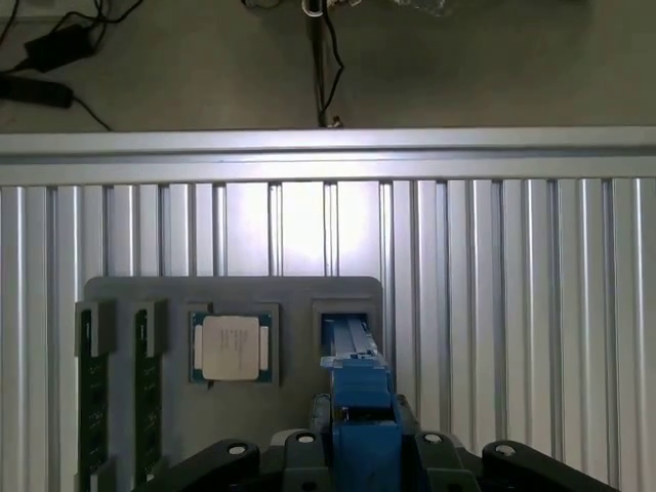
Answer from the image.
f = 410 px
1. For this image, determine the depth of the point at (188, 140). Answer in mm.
285 millimetres
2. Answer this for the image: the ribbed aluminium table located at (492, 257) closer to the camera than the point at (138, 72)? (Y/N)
Y
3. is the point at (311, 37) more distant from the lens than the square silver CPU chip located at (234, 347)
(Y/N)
Y
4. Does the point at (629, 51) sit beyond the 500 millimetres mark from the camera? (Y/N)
Y
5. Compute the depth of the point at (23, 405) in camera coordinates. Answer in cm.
28.3 centimetres
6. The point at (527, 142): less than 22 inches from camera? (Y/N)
Y
